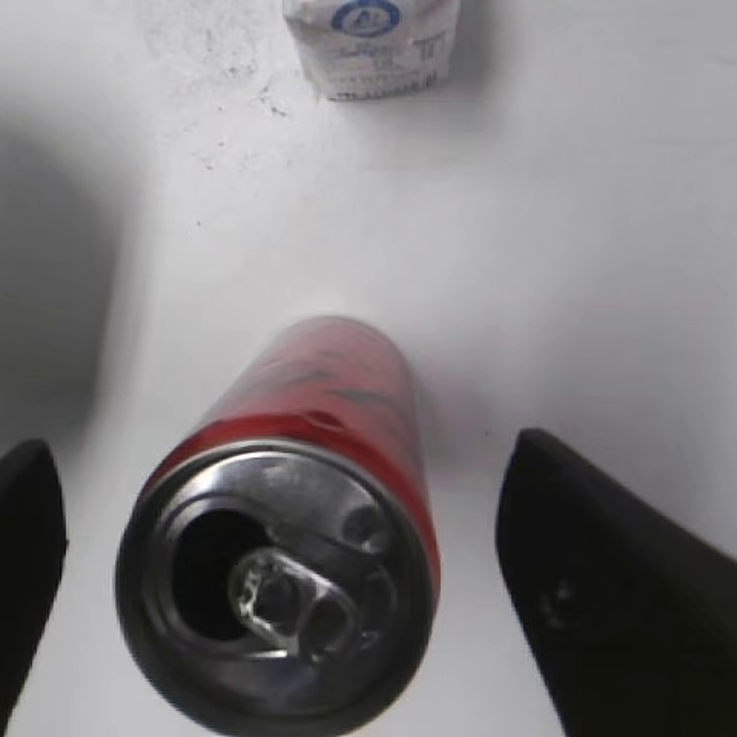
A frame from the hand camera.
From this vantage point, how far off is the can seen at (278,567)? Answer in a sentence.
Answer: The can seen at (278,567) has a depth from the camera of 4.8 inches.
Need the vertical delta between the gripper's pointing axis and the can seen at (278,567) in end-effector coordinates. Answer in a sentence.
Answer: In the wrist camera image, the vertical offset of the can seen at (278,567) from the gripper's pointing line is 0.4 inches down.
